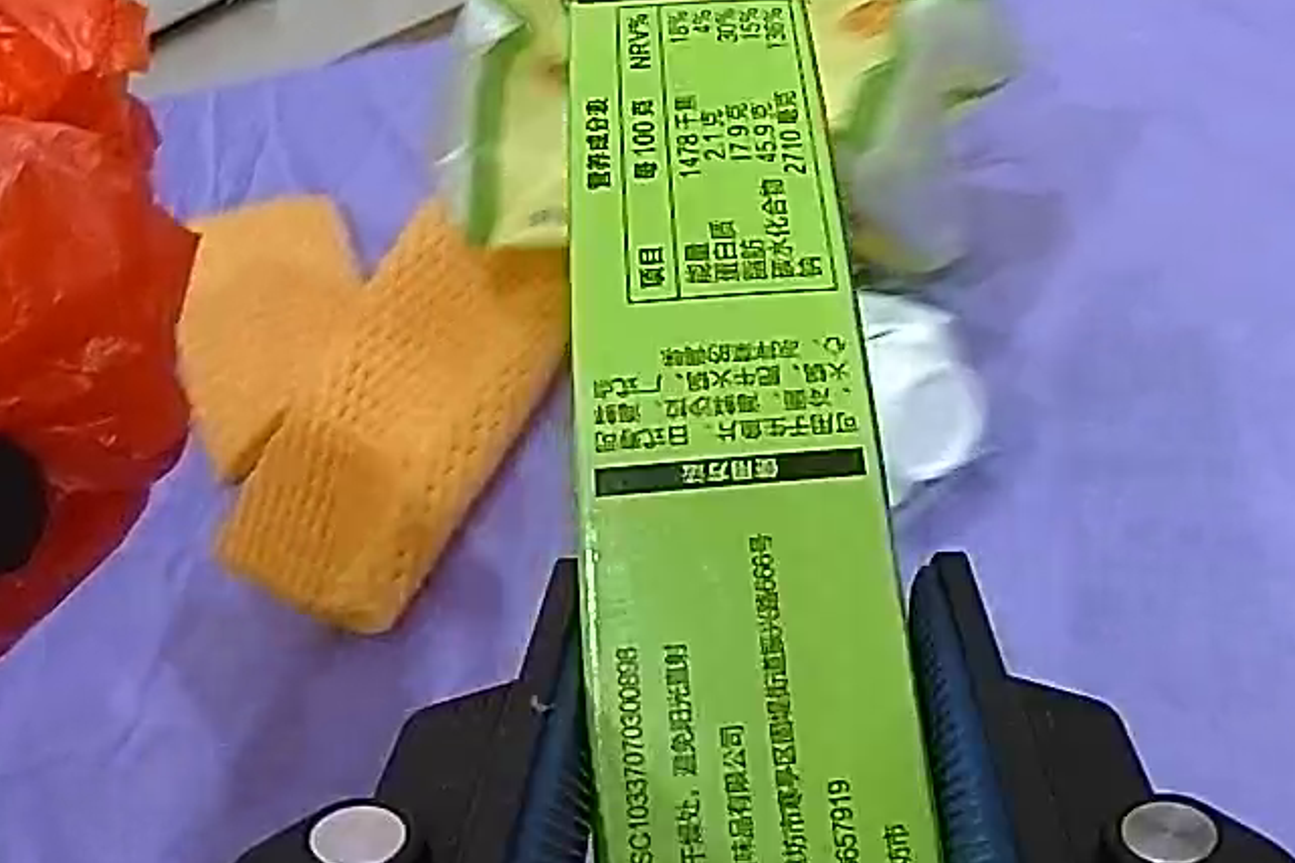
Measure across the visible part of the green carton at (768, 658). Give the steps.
Real span ≈ 2.7 cm
Edges: (586, 674), (906, 646)
Span in pixels = √((906 − 586)² + (674 − 646)²) = 321 px
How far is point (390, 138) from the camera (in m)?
0.497
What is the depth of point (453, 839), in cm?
8.0
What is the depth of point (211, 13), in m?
0.786
